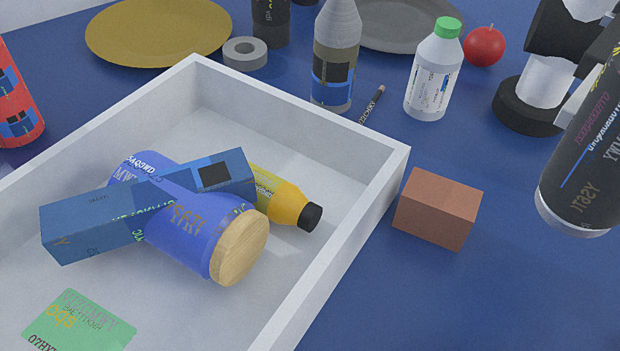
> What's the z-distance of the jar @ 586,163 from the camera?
274 mm
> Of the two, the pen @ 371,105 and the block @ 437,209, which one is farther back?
the pen
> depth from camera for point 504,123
620 mm
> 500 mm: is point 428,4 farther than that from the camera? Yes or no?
yes
